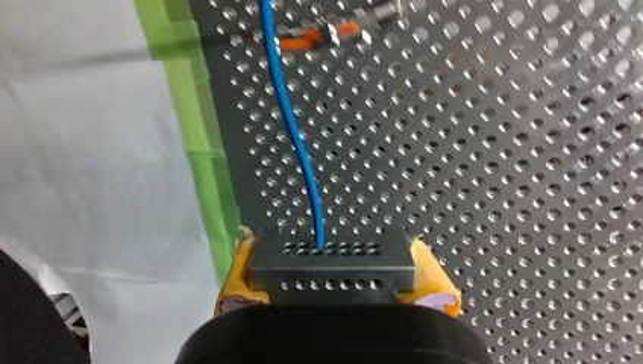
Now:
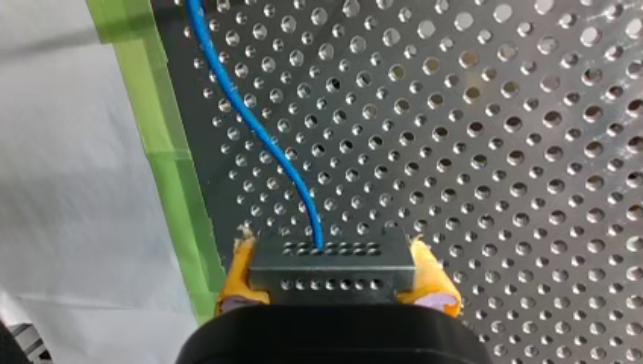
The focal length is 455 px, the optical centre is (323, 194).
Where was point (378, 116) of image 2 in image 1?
[382, 129]
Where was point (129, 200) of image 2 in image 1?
[168, 190]
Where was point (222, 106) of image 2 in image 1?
[253, 116]
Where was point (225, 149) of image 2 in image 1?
[253, 151]
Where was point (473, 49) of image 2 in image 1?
[460, 82]
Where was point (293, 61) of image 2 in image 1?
[314, 83]
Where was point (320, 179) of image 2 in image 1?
[333, 178]
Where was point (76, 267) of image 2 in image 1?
[115, 245]
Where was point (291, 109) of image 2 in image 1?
[311, 121]
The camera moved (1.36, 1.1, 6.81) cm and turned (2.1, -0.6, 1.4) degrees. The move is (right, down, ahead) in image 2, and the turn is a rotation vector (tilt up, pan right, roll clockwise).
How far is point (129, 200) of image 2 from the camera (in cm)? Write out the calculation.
Same point in image 1: (168, 190)
Lens distortion: small
Corrected for the turn = (168, 190) rotated by (-2.1, 0.6, -1.4) degrees = (173, 210)
Parallax in x = 173 - 129 = 44 px
Pixels from centre = 173 - 323 = -150 px
Depth = (focal length · move right - pixels from centre · move ahead) / parallax = (455 · 1.36 - (-150) · 6.81) / 44 = (618.8 - (-1021.5)) / 44 = 1640.3 / 44 = 37.3 cm
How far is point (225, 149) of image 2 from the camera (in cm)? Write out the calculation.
Same point in image 1: (253, 151)
Lens distortion: small
Corrected for the turn = (253, 151) rotated by (-2.1, 0.6, -1.4) degrees = (257, 169)
Parallax in x = 257 - 225 = 32 px
Pixels from centre = 257 - 323 = -66 px
Depth = (focal length · move right - pixels from centre · move ahead) / parallax = (455 · 1.36 - (-66) · 6.81) / 32 = (618.8 - (-449.46)) / 32 = 1068.26 / 32 = 33.4 cm
